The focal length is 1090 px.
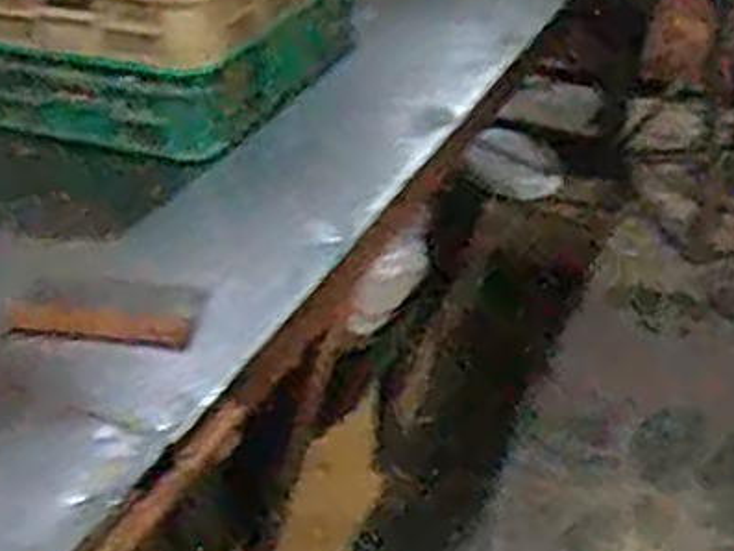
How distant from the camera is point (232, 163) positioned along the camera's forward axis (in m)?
1.64

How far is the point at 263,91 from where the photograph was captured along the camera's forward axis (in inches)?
65.59

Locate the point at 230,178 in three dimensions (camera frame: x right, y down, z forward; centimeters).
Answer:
(-20.8, -14.7, 163.7)

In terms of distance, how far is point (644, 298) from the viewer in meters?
2.82

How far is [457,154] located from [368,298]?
41.2 centimetres

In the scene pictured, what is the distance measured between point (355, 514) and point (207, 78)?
0.85m

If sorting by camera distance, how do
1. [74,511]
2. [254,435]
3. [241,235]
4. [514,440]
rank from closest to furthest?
[74,511], [254,435], [241,235], [514,440]

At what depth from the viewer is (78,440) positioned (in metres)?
1.07

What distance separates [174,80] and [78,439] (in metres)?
0.60

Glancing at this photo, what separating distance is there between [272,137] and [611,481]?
3.403ft

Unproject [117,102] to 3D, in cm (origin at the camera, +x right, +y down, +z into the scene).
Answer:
(-34.4, -23.8, 148.0)

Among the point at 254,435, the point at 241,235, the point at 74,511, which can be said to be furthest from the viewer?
the point at 241,235

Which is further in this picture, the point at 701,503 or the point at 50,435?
the point at 701,503

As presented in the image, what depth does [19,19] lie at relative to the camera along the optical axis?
1.56 meters

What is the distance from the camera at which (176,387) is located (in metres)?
1.16

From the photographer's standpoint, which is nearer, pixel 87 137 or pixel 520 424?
pixel 87 137

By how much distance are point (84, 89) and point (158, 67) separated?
0.355ft

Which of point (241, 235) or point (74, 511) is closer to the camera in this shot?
point (74, 511)

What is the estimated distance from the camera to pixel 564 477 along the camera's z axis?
2242 mm

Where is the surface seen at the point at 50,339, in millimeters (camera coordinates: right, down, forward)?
(-361, 72, 1240)

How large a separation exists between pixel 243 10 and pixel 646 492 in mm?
1316

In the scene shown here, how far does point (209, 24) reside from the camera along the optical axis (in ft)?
4.92

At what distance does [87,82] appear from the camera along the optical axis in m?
1.51
